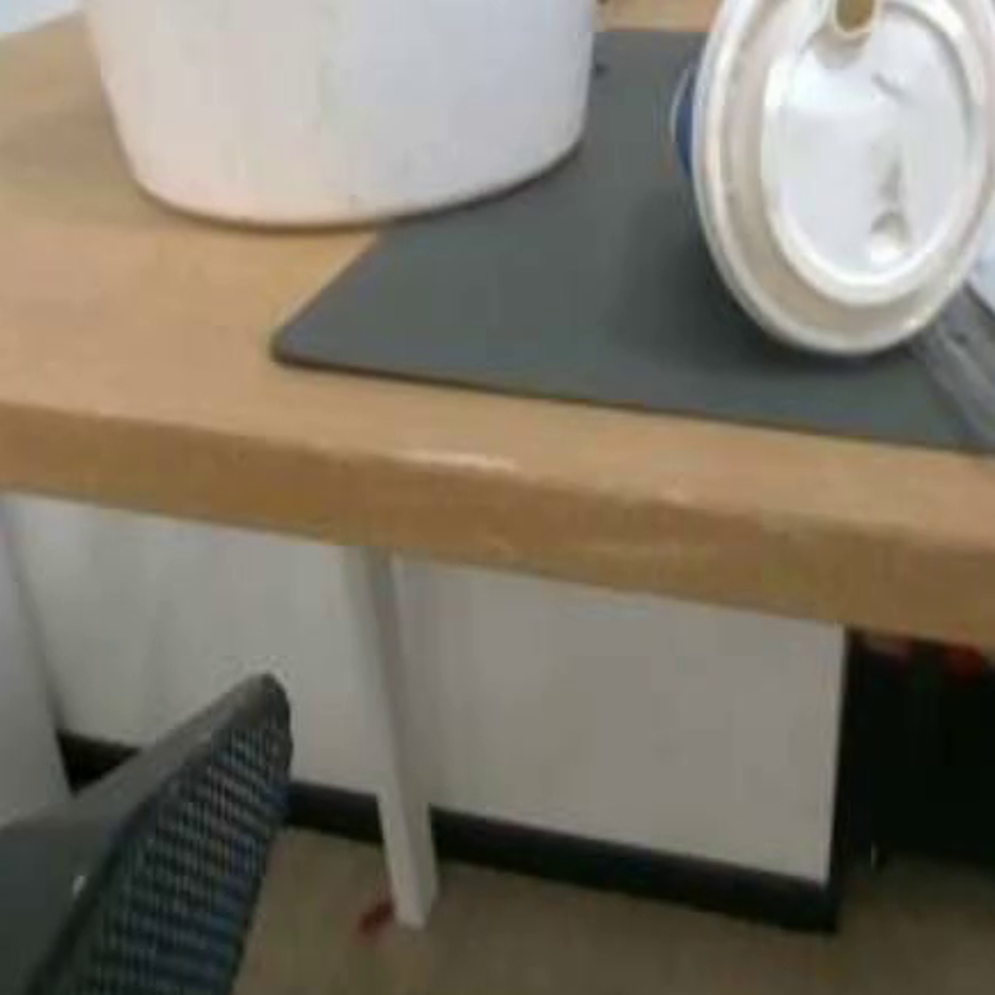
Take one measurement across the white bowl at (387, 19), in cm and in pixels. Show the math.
Physical span ≈ 18.3 cm
Edge pixels: (88, 19), (594, 19)
Span in the image = 594 - 88 = 506 px
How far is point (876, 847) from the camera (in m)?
1.216
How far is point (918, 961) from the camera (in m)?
1.137
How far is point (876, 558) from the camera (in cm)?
26.1
